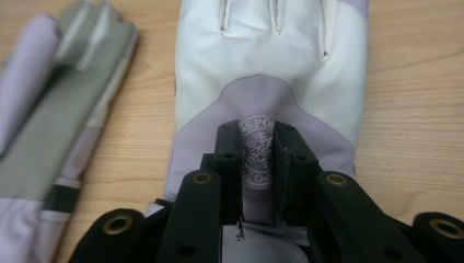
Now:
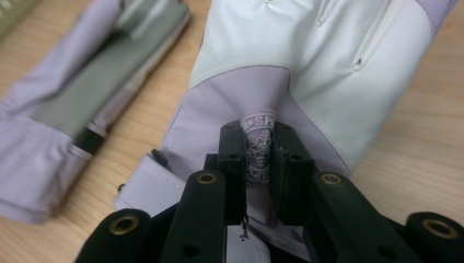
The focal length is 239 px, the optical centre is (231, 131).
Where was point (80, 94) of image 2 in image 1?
[35, 148]
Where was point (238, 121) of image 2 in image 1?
[239, 120]
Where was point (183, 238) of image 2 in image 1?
on the gripper
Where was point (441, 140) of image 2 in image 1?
[422, 86]
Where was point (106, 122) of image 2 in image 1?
[77, 170]
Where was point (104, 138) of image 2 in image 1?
[79, 189]
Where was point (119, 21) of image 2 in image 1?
[58, 55]
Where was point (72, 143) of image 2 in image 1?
[41, 207]
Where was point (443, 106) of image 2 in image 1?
[411, 56]
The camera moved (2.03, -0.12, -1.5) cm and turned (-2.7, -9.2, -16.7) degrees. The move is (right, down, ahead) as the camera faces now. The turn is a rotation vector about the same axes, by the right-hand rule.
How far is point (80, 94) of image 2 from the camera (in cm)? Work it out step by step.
In image 1: (35, 148)
Lens distortion: small
With the camera's turn undone = (35, 148) rotated by (2.7, 9.2, 16.7) degrees = (96, 90)
Disparity in x = 96 - 80 = 16 px
Pixels from centre = 96 - 231 = -135 px
Depth = (focal length × move right - pixels from centre × move ahead) / disparity = (239 × 2.03 - (-135) × (-1.5)) / 16 = (485.17 - 202.5) / 16 = 282.67 / 16 = 17.7 cm
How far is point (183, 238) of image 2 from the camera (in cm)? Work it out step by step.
In image 1: it moves with the camera, so can't triangulate
Estimated depth ≈ 4.9 cm
